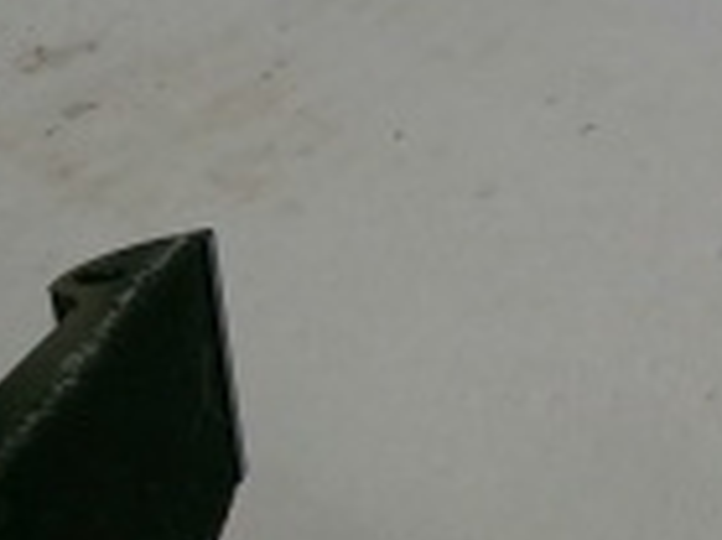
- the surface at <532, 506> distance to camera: 0.184 meters
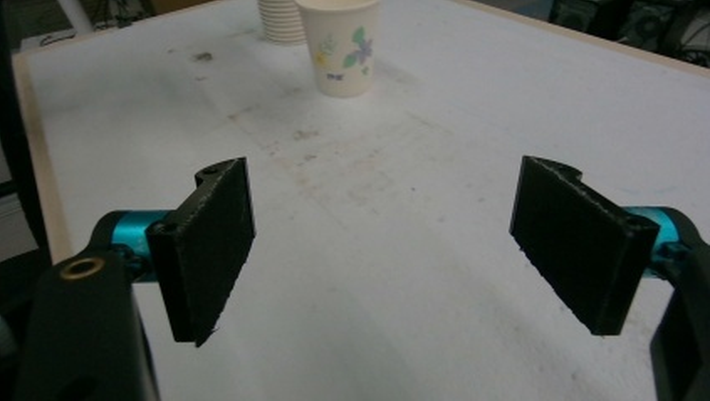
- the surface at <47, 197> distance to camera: 0.259 meters
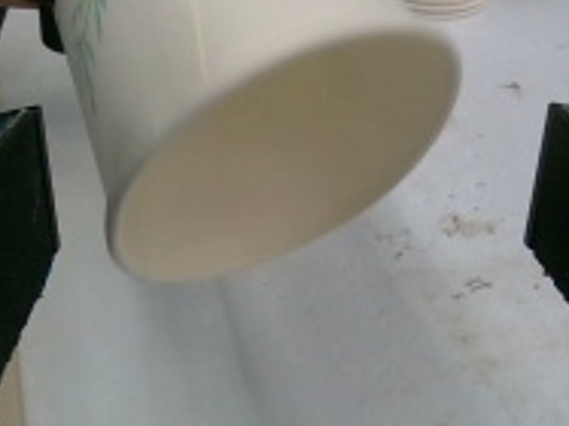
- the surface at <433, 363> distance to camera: 0.221 meters
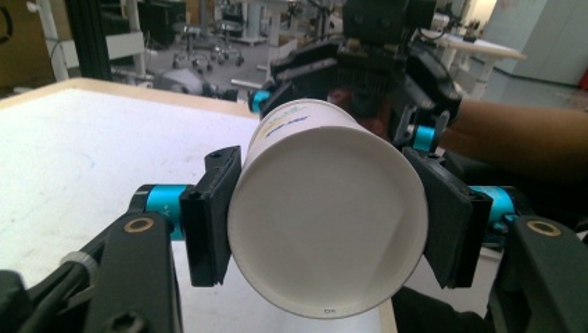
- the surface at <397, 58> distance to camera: 0.201 meters
